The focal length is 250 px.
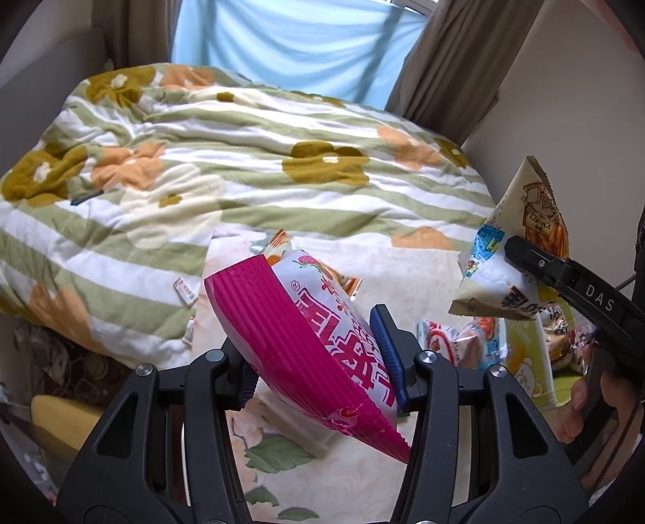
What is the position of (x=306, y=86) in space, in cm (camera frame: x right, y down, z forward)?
(-8.8, -88.9, 117.7)

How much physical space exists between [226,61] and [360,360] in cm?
146.6

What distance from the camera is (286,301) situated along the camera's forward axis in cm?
7.2

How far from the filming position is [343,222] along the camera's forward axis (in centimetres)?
59.6

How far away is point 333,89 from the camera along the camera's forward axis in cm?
121.1

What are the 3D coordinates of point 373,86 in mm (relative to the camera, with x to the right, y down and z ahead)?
(291, -936, 1215)

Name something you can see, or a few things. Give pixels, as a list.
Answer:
- pink-edged packet (319, 335)

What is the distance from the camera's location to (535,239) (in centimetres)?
13.8

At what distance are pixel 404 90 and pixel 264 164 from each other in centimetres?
94.8

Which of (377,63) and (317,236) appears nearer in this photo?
(317,236)

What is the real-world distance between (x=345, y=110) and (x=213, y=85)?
575 millimetres

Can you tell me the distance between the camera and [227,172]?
1.988 feet

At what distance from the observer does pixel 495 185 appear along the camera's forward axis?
106.5cm

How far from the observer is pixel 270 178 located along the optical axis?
631mm

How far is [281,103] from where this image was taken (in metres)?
0.833

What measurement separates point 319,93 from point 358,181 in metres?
0.857

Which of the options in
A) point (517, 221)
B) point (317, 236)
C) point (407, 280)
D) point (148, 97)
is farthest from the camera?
point (148, 97)

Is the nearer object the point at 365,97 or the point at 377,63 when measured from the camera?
the point at 377,63
